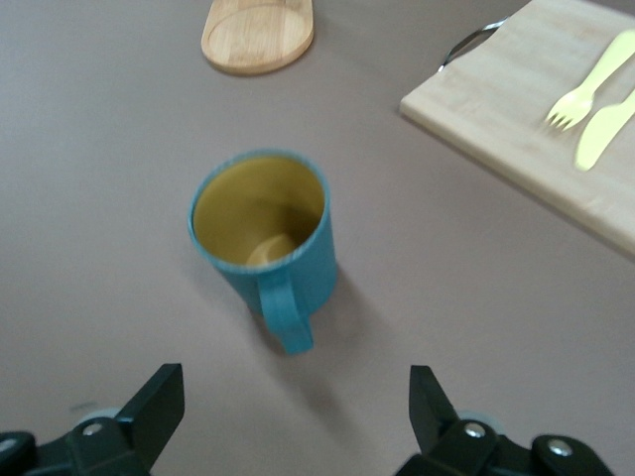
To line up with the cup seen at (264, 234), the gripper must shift left.
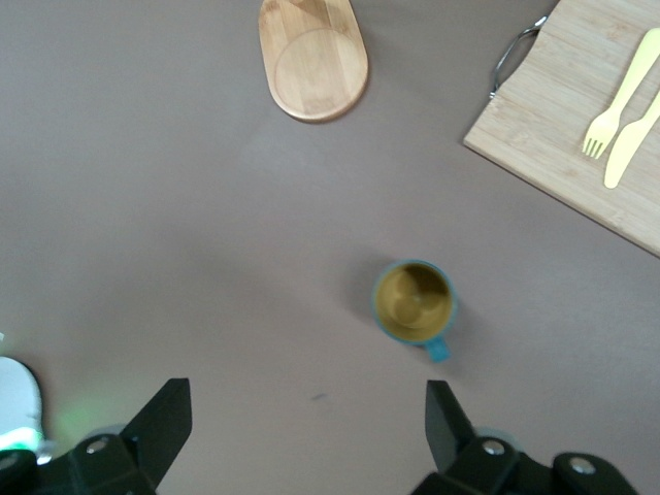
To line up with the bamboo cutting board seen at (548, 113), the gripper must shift right.
